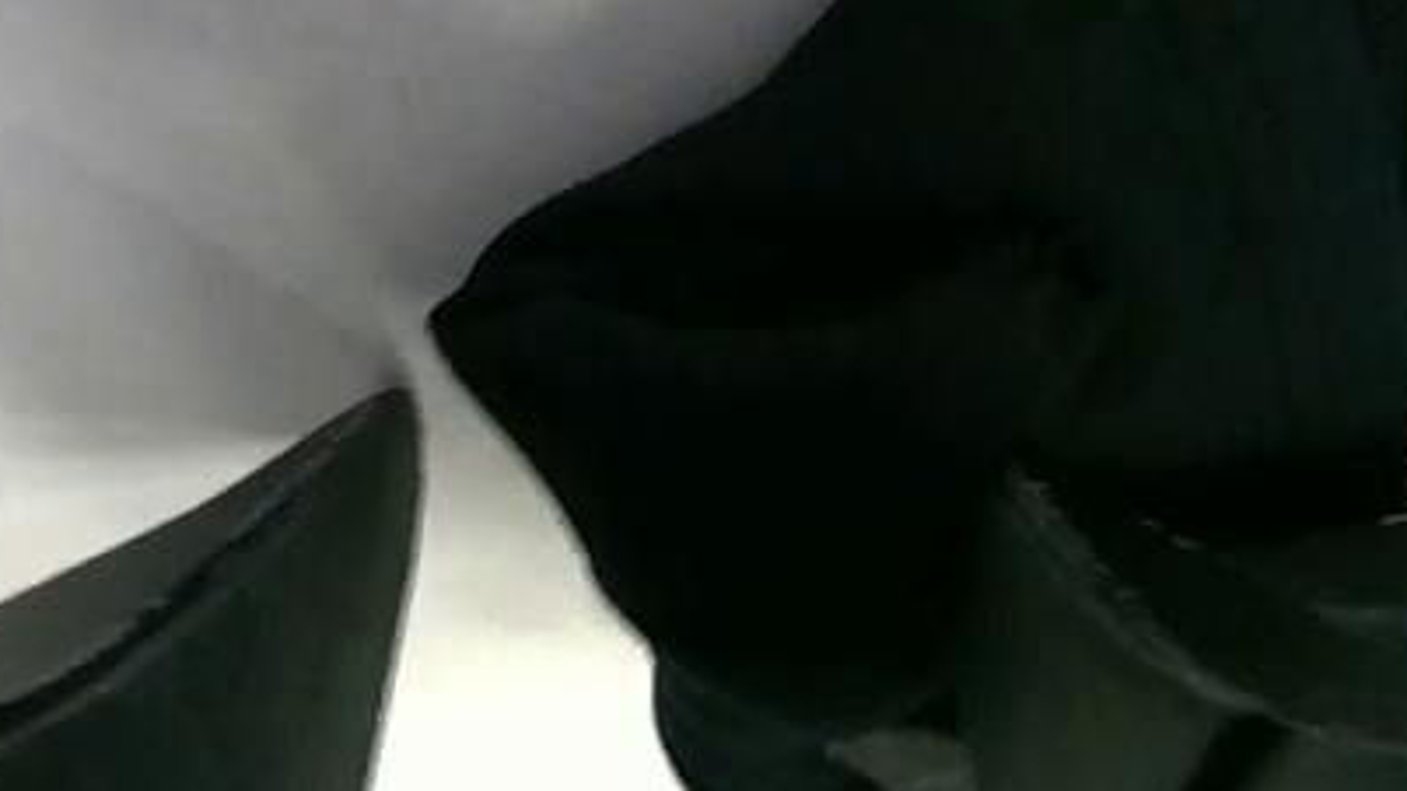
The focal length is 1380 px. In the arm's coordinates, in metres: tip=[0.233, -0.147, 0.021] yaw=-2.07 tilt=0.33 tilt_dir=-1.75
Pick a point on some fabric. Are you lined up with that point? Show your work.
Fabric: at (1132, 194)
Spot straight below the gripper: (678, 419)
Offset right in the picture ~ 0.044 m
Offset up in the picture ~ 0.028 m
Picture right, in the arm's axes = (cos(yaw), sin(yaw)) = (cos(-2.07), sin(-2.07)) = (-0.479, -0.878)
Picture up, in the arm's axes = (-sin(yaw), cos(yaw)) = (0.878, -0.479)
Move = offset right * picture right + offset up * picture up = 0.044 * (-0.479, -0.878) + 0.028 * (0.878, -0.479) = (0.004, -0.052) m
Goal = tip + move = (0.233, -0.147) + (0.004, -0.052) = (0.237, -0.199) m
Length of the move = sqrt(0.004**2 + (-0.052)**2) = 0.052 m
Lined up (within 0.02 m)? 0.052 >= 0.02, so no
